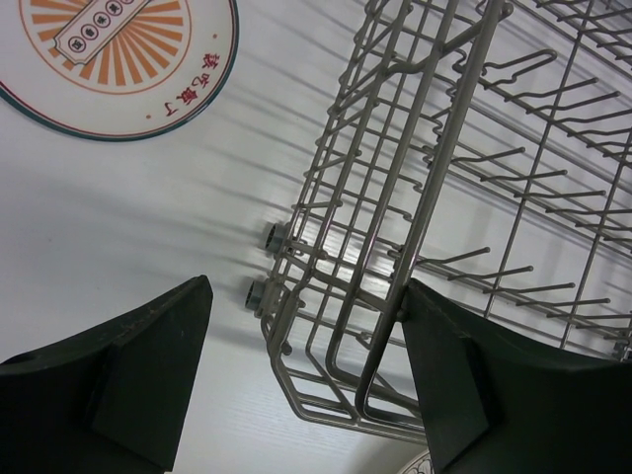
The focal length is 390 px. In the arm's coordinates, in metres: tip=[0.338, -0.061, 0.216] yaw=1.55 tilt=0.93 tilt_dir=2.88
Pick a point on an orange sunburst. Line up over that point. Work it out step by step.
Orange sunburst: at (143, 49)
Spot straight below the gripper: (240, 263)
Error right in the image: about -0.080 m
Error up in the image: about 0.177 m
Image right, in the arm's axes = (cos(yaw), sin(yaw)) = (cos(1.55), sin(1.55)) = (0.021, 1.000)
Image up, in the arm's axes = (-sin(yaw), cos(yaw)) = (-1.000, 0.021)
Move = error right * image right + error up * image up = -0.080 * (0.021, 1.000) + 0.177 * (-1.000, 0.021) = (-0.179, -0.076) m
New position = tip + move = (0.338, -0.061) + (-0.179, -0.076) = (0.159, -0.137) m
Distance to move = sqrt((-0.179)^2 + (-0.076)^2) = 0.194 m
Lined up already (within 0.02 m)? 0.194 >= 0.02, so no
